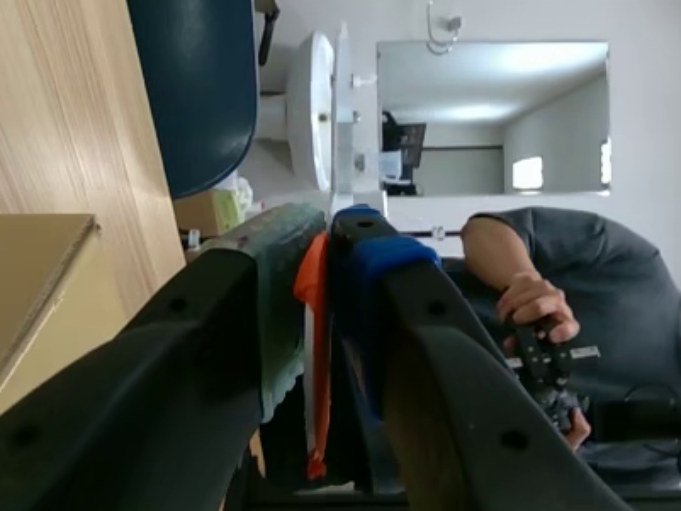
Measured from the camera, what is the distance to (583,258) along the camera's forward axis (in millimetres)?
1005

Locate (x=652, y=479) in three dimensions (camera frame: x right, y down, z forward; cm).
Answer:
(46.1, 33.2, 96.5)

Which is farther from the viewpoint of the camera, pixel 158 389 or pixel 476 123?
pixel 476 123

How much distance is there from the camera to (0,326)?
160mm

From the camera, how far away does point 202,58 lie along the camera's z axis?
22.16 inches

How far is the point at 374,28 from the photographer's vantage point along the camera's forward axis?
2589 millimetres

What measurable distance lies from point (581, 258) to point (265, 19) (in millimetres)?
1786

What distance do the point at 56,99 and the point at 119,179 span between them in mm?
99

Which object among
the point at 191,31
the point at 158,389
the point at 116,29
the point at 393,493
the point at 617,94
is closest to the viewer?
the point at 158,389

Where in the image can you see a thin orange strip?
(316,372)

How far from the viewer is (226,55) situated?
1.888 feet

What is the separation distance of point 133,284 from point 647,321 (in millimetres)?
806

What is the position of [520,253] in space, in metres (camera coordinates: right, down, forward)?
(0.259, -0.003, 0.941)

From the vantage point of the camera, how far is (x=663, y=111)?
2521mm

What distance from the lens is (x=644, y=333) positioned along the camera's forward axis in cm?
100.2

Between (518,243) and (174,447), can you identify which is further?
(518,243)

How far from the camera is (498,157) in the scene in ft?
9.793

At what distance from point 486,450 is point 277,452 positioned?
930mm
